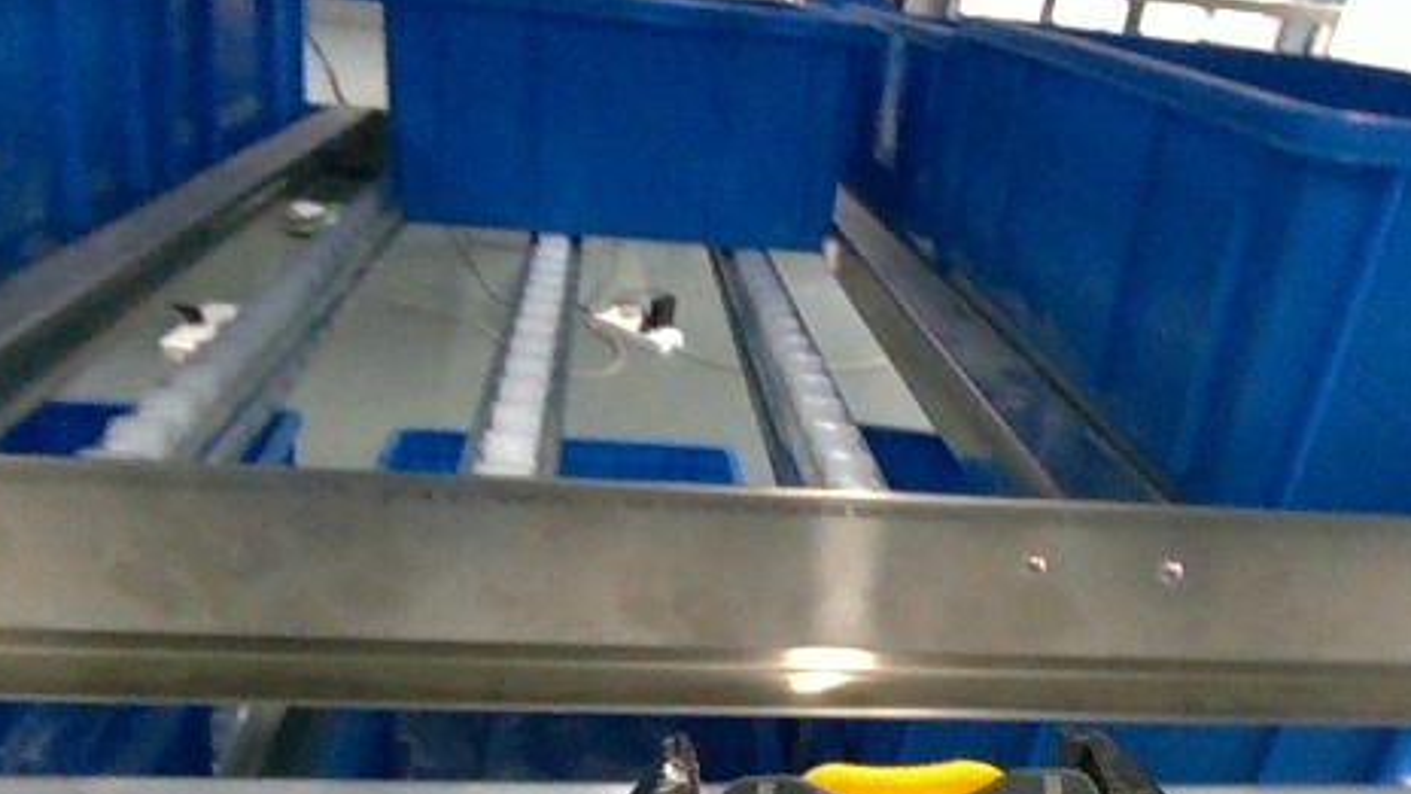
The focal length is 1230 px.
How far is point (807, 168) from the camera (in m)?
0.899
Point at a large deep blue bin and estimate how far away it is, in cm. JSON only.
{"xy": [1, 162], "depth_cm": 60.3}
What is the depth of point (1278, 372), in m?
0.486
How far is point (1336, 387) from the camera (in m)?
0.489
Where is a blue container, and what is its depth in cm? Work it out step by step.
Pixel: (554, 107)
Edge pixels: (394, 92), (852, 130)
Size in pixels = √((852 − 394)² + (130 − 92)²) = 460 px
Real size ≈ 32.3 cm
Distance = focal length × real size ÷ size in pixels = 1230 × 32.3 ÷ 460 = 86.4 cm
